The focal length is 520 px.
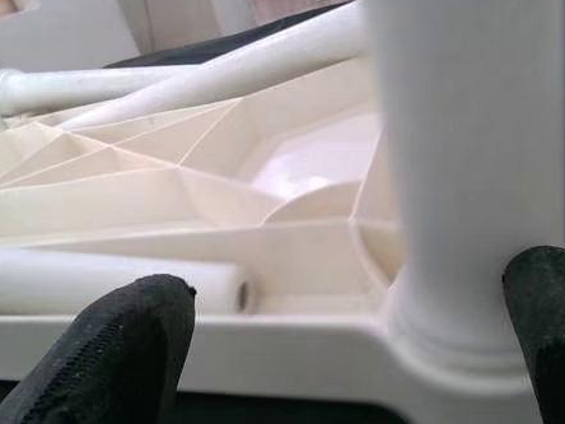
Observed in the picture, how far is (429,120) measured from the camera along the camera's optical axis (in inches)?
3.69

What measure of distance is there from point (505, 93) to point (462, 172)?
16 mm

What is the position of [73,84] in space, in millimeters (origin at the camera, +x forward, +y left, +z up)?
(446, 177, 108)

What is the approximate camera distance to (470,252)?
0.100 metres

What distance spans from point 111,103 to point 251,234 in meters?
0.255

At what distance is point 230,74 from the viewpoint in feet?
1.151

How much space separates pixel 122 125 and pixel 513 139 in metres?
0.320

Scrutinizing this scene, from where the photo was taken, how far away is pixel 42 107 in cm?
46.6

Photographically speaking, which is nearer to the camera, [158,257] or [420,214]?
[420,214]

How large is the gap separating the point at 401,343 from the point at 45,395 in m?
0.084

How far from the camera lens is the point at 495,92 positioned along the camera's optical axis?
0.287 ft

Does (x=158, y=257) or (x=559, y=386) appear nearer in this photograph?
(x=559, y=386)

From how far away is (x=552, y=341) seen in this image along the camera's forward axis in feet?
0.246

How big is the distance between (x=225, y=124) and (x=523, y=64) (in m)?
0.264

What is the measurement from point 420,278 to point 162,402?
0.060 metres

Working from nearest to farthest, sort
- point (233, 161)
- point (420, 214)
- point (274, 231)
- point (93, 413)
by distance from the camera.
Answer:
point (93, 413)
point (420, 214)
point (274, 231)
point (233, 161)

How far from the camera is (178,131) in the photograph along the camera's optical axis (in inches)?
13.76

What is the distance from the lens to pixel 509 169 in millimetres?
93

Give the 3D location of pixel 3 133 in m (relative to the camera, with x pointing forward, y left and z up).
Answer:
(0.444, 0.234, 0.066)

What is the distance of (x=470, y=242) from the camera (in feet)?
0.323

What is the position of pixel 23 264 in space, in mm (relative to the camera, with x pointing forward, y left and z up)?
(194, 96, -19)

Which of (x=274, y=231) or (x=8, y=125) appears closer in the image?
(x=274, y=231)

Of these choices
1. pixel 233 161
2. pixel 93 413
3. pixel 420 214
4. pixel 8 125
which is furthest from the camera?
pixel 8 125
